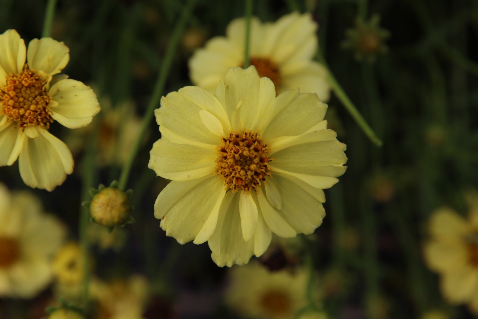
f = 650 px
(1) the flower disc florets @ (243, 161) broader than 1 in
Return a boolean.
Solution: False
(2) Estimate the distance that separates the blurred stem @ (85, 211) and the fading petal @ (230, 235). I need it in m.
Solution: 0.056 m.
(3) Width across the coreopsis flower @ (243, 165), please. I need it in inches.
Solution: 1.6 in.
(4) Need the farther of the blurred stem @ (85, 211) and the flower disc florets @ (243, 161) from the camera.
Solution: The blurred stem.
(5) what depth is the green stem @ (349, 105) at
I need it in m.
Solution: 0.154 m.
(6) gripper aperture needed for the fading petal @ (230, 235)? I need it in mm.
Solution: 9 mm.
